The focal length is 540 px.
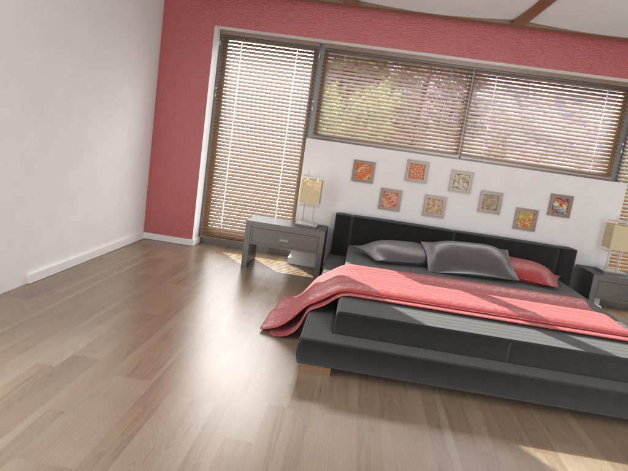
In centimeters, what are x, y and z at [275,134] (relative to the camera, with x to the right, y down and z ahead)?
(-38, -99, 533)

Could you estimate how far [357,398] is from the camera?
8.52 feet

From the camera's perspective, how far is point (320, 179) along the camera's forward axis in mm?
5082

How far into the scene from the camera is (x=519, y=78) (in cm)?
510

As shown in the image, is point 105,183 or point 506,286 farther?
point 105,183

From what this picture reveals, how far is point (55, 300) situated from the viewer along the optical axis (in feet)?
10.9

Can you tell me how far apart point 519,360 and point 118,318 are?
225cm

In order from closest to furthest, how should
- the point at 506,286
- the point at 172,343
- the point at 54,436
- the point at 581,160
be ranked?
the point at 54,436, the point at 172,343, the point at 506,286, the point at 581,160

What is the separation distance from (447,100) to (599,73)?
1316 millimetres

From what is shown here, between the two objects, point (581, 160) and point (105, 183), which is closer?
point (105, 183)

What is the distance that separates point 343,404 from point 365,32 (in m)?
3.58

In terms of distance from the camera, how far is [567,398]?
268cm

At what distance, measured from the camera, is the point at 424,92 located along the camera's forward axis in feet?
17.1

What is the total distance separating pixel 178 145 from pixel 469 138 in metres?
2.80

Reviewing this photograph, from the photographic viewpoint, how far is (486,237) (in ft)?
15.9

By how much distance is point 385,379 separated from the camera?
286cm

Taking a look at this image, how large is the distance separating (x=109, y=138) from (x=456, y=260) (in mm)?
2944

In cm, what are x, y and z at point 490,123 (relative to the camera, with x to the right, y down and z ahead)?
(166, -106, 513)

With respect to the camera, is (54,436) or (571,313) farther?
(571,313)

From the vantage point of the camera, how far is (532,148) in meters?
5.14

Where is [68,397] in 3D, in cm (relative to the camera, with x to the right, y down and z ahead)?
(-101, 67, 224)

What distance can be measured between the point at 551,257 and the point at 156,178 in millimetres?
3752

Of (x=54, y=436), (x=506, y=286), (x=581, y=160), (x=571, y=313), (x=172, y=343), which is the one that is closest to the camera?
(x=54, y=436)
